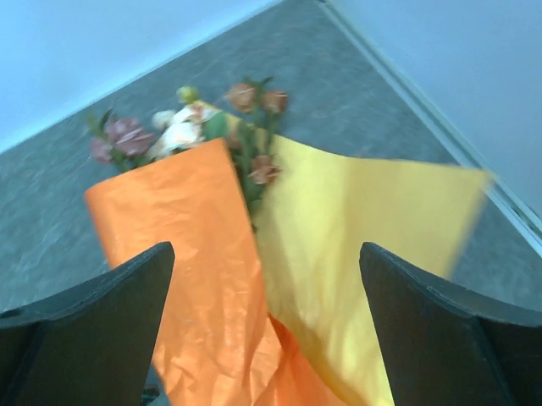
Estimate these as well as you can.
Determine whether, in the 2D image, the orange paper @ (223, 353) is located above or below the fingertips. Below.
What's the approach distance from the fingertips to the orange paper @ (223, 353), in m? 0.031 m.
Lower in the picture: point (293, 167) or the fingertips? The fingertips.
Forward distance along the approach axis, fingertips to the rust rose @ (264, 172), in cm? 23.6 cm.
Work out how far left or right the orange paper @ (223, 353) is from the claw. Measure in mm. Left: 49 mm.
